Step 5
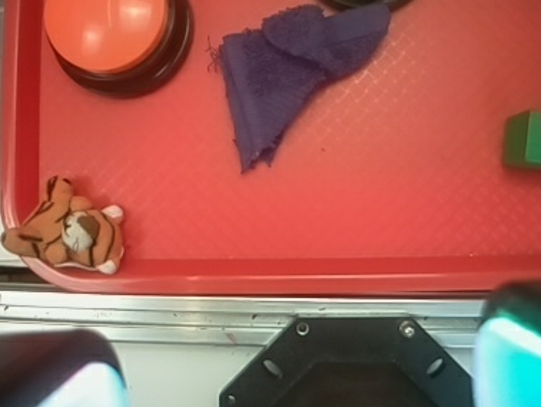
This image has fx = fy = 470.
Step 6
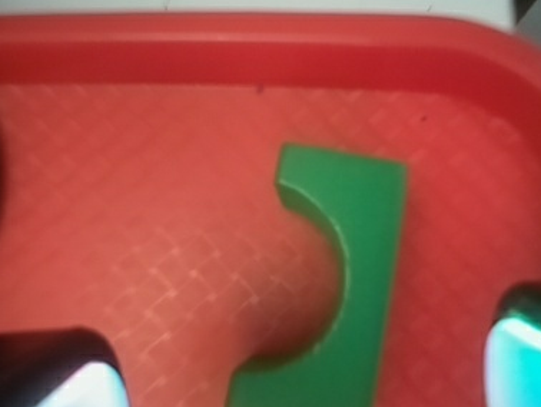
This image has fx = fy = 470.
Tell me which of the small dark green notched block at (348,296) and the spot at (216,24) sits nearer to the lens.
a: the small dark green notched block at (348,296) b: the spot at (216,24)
a
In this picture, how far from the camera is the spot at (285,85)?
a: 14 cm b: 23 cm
a
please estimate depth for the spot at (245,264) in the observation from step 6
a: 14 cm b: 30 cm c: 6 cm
a
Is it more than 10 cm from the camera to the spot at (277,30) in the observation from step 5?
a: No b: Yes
b
